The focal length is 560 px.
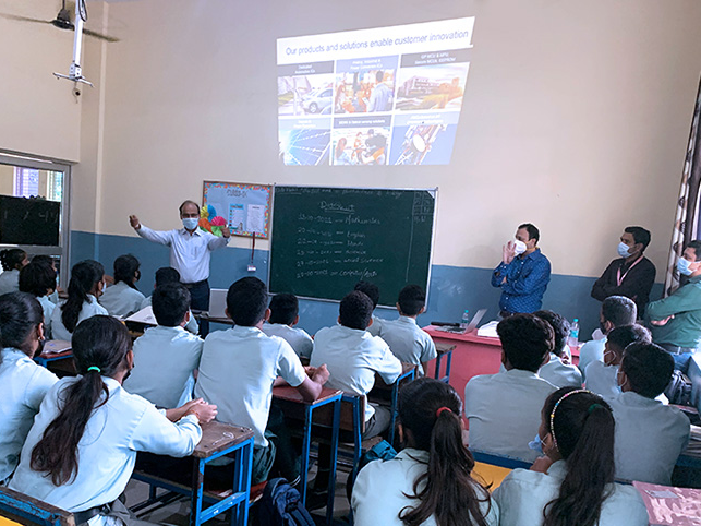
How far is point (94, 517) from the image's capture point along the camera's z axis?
1524 mm

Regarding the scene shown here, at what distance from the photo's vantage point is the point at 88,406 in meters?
1.47

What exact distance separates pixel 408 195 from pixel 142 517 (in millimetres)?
3576

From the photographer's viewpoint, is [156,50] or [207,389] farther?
[156,50]

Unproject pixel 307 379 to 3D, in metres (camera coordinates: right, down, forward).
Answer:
(-0.17, 0.47, 2.28)

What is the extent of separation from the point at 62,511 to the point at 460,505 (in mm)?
838

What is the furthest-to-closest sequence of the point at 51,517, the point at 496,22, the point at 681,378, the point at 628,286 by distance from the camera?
the point at 496,22
the point at 628,286
the point at 681,378
the point at 51,517

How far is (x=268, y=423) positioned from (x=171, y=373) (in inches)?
18.5

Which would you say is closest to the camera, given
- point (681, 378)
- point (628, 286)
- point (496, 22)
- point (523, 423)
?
point (523, 423)

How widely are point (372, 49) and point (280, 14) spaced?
1.15 m

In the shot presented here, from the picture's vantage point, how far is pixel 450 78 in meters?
5.09

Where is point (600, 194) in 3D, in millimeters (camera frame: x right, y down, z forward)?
(2047, -558, 4611)

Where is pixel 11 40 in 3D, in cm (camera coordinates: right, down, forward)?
(-362, -237, 600)

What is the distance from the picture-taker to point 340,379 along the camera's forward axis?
8.83 ft

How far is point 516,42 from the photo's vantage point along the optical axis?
4845 millimetres

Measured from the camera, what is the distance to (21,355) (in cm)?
179

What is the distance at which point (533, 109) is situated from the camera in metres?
4.81

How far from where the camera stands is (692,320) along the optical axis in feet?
11.2

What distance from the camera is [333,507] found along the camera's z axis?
101 inches

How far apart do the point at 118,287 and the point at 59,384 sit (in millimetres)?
2557

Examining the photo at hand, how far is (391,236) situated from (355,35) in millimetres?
1990

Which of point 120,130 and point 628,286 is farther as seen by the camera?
point 120,130

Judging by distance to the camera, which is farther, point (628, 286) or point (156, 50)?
point (156, 50)
